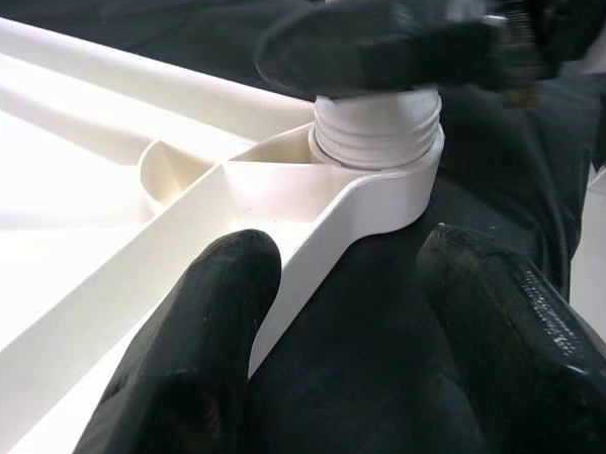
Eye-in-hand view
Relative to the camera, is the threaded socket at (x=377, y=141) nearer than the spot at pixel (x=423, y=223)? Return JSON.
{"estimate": true}
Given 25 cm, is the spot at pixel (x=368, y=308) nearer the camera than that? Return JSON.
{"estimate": true}
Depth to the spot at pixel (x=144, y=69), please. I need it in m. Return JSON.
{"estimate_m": 0.213}
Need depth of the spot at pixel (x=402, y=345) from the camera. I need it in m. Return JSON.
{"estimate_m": 0.142}
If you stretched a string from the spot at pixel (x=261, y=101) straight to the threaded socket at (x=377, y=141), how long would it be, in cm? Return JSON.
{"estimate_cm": 7.3}
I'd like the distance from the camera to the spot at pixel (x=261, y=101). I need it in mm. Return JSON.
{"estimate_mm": 191}
